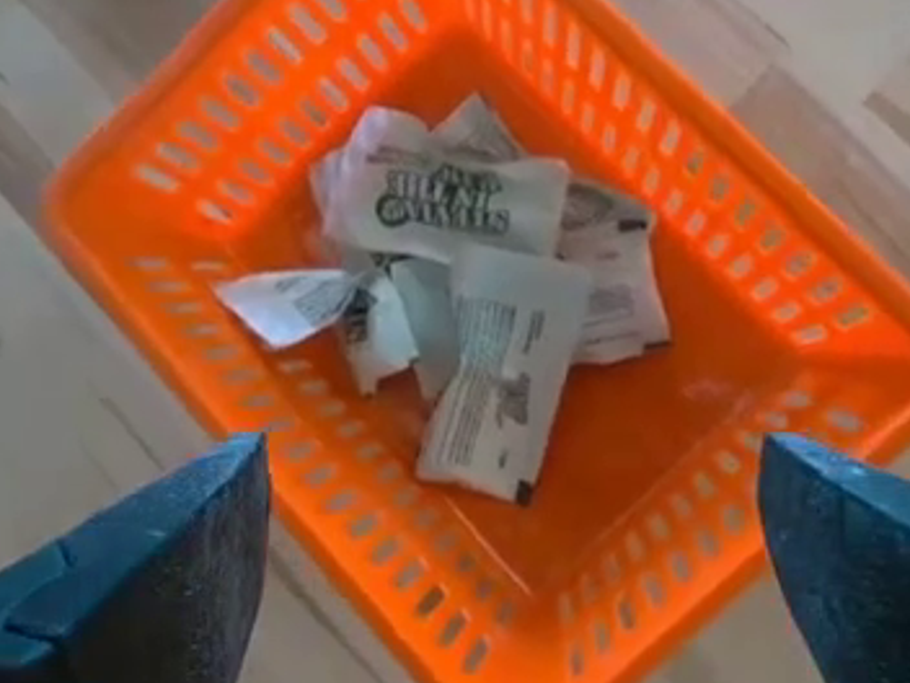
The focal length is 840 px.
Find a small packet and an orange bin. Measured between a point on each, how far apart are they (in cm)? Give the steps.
Small packet: at (518, 293), depth ≈ 19.9 cm
Orange bin: at (409, 9), depth ≈ 20.9 cm
Offset across the image ≈ 7.6 cm
Depth offset = 20.9 − 19.9 = 1.0 cm
Straight-line distance = √(offset across the image² + depth offset²) = √(7.6² + 1.0²) = 7.7 cm
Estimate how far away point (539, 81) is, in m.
0.206
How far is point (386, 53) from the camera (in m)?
0.214
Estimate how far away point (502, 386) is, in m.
0.203
